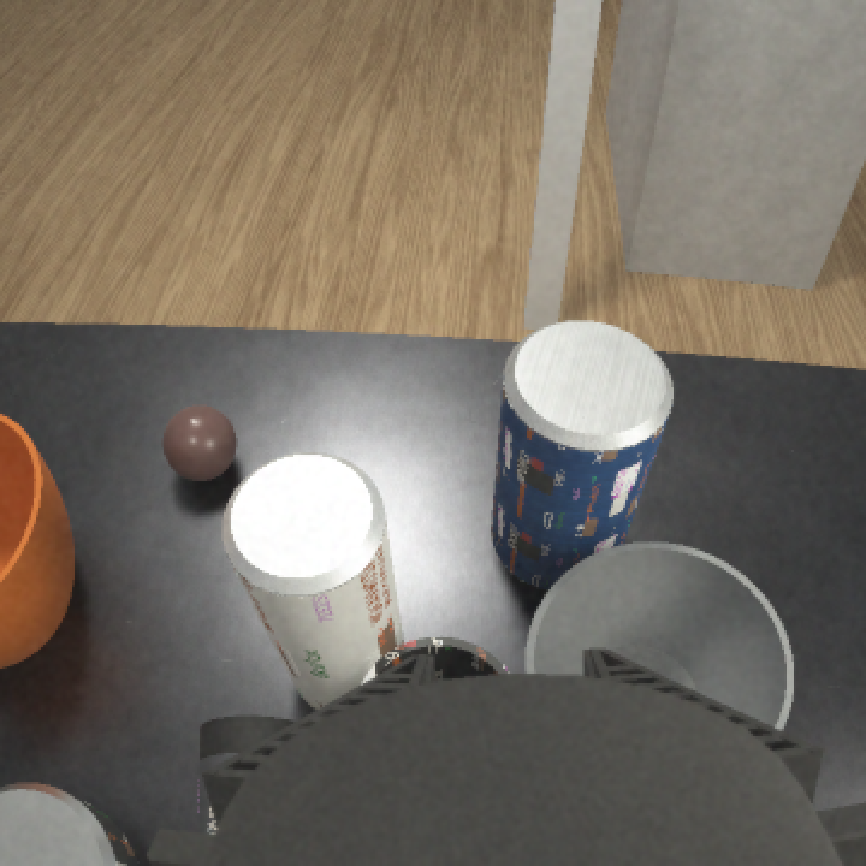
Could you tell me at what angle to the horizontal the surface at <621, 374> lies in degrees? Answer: ~0°
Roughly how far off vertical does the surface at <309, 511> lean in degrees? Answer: ~90°
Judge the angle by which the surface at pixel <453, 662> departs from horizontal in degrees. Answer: ~85°
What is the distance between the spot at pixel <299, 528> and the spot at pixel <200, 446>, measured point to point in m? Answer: ~0.17 m
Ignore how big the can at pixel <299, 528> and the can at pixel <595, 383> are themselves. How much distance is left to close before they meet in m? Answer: ~0.06 m
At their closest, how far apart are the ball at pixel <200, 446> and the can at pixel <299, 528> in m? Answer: ~0.09 m
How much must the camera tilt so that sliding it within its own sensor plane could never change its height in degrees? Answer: ~38°
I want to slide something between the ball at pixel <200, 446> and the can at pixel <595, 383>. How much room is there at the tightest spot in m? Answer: ~0.14 m
